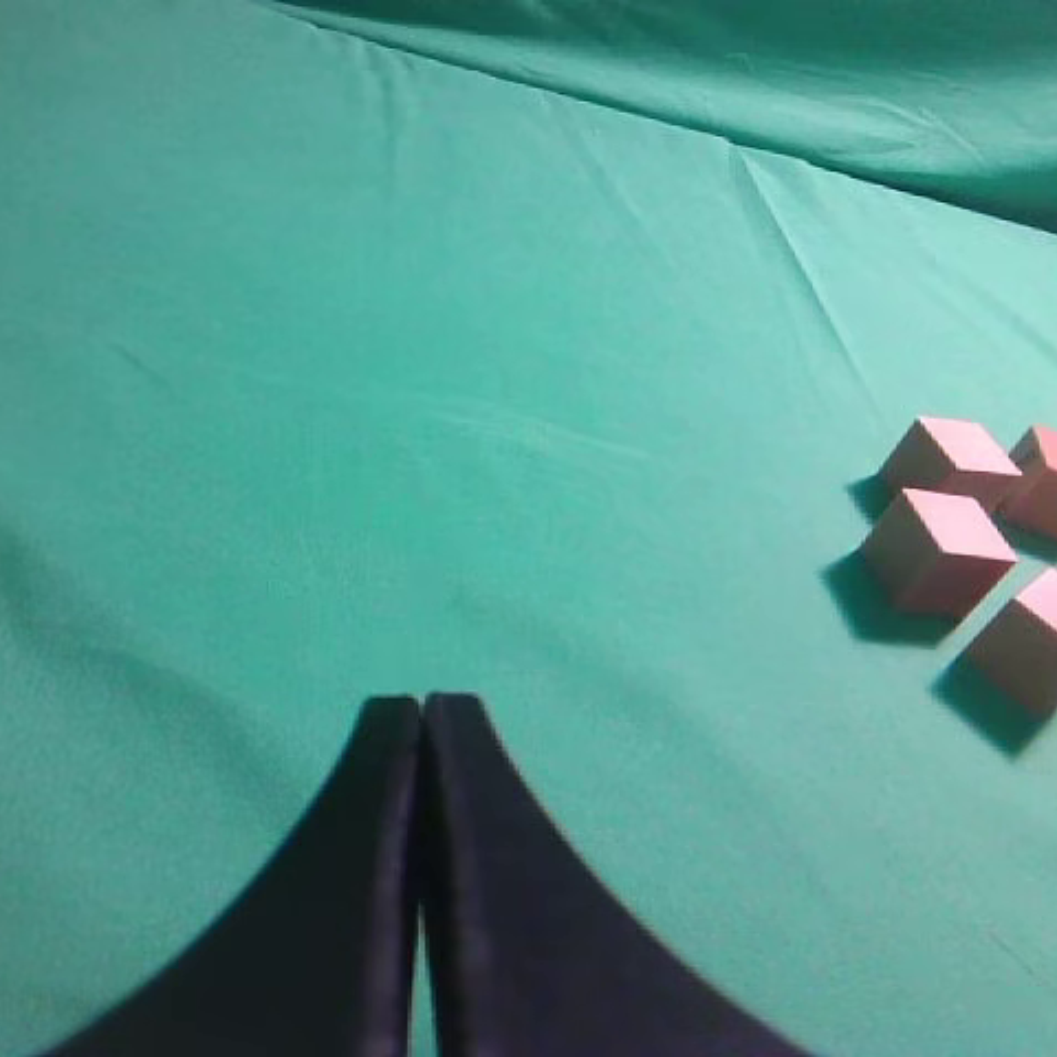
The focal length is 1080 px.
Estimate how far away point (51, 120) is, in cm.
45.4
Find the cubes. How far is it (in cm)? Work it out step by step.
Pixel: (936, 547)
Endpoints: (890, 599), (978, 507)
Apparent size = sqrt((978 - 890)^2 + (599 - 507)^2) = 127 px
Physical size: about 4.1 cm
Distance = focal length * physical size / apparent size = 1080 * 4.1 / 127 = 34.9 cm
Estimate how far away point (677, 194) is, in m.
0.552
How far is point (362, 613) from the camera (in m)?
0.291
